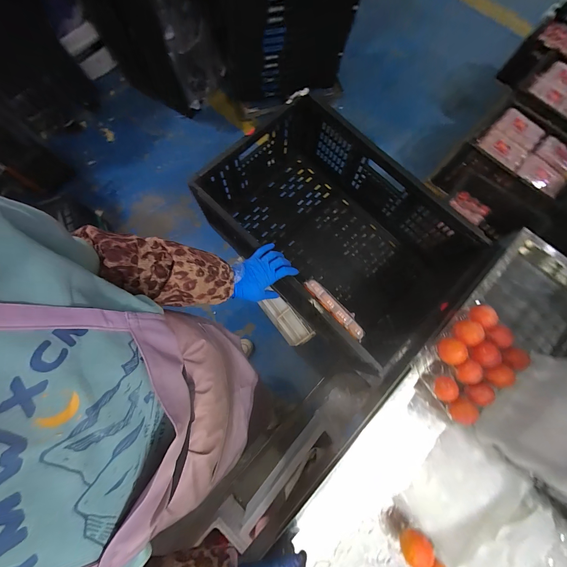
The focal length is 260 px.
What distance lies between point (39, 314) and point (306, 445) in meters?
1.130

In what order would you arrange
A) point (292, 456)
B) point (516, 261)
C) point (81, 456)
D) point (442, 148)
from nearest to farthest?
point (81, 456) < point (516, 261) < point (292, 456) < point (442, 148)

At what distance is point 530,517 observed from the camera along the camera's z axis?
41.7 centimetres

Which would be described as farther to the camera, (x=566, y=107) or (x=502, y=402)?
(x=566, y=107)

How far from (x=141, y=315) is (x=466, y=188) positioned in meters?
1.236

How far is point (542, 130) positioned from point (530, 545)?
1492 millimetres

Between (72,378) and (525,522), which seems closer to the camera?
(72,378)

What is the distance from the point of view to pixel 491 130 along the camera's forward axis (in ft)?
3.602

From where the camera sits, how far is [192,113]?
5.307 feet

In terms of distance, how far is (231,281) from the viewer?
1.558 ft

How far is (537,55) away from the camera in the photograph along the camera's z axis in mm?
1431

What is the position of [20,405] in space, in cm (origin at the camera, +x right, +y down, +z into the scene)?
(-16.3, 7.6, 16.1)

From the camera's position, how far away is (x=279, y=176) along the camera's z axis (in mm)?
839

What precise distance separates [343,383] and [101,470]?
1107 mm

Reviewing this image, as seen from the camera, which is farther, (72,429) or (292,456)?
(292,456)

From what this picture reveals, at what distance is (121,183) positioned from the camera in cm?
151.9

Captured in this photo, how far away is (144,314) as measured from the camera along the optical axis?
270 mm

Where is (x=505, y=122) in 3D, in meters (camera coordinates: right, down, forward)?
(0.948, -0.687, 1.108)

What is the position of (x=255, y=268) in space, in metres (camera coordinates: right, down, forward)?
(-0.056, -0.029, 0.516)

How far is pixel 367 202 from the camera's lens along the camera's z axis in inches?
31.57

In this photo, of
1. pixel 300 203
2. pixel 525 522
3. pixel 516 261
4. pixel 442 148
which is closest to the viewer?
pixel 525 522

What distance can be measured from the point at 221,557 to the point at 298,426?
0.860 metres

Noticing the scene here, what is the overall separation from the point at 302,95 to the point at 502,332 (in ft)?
2.196
